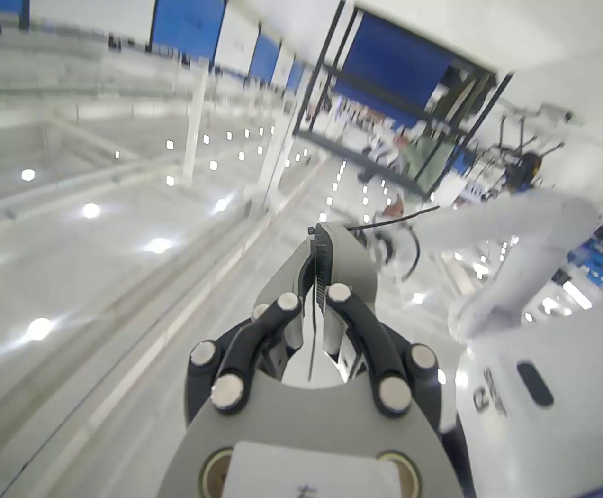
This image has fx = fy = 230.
Along the camera's viewing axis, point 536,338 is 32 centimeters out.
Looking through the camera, point 414,94 is about 122 centimeters away.
Of the two, point 538,420 and point 73,322, the one nearest the camera is point 538,420.
